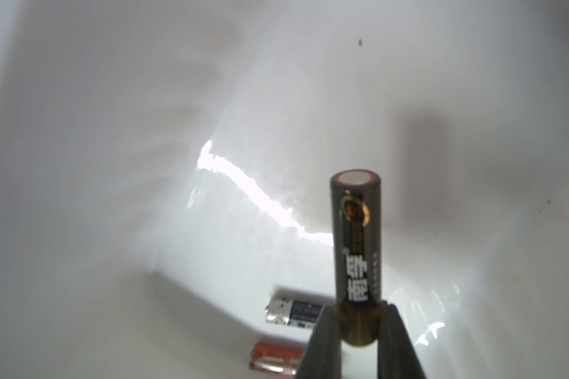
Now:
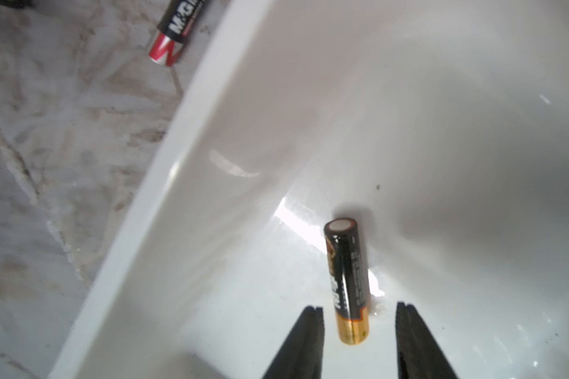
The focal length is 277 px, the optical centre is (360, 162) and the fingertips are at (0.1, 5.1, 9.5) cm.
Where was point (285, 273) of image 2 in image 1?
[260, 161]
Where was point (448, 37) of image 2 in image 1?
out of view
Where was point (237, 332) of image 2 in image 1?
[206, 236]
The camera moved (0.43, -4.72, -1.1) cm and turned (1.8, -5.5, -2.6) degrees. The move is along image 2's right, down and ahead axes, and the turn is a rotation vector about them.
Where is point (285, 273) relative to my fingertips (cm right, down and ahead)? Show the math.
In image 1: (260, 161)
Lens distortion: small
With the camera's turn undone = (260, 161) rotated by (-1.8, 5.5, 2.6) degrees = (289, 166)
Parallax in y = 166 - 273 = -107 px
Pixels from centre = 166 - 162 = 4 px
Depth = (focal length · move down - pixels from centre · move ahead) / parallax = (277 · (-4.72) - 4 · (-1.1)) / (-107) = (-1307.44 - (-4.4)) / (-107) = -1303.04 / (-107) = 12.2 cm
Right of the camera ≈ -3.3 cm
Down from the camera ≈ 4.6 cm
From the fingertips = (right, down, depth) - fingertips = (-3.3, 4.6, 12.2) - (0.1, 5.1, 9.5) = (-3.4, -0.5, 2.7) cm
Would the fingertips close on that exact spot? no
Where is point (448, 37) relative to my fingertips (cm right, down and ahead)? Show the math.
In image 1: out of view, so can't triangulate
Depth by eye ≈ 9.7 cm
Right of the camera ≈ 3.1 cm
Down from the camera ≈ -4.1 cm
From the fingertips = (right, down, depth) - fingertips = (3.1, -4.1, 9.7) - (0.1, 5.1, 9.5) = (3.0, -9.2, 0.2) cm
Would the fingertips close on that exact spot? no
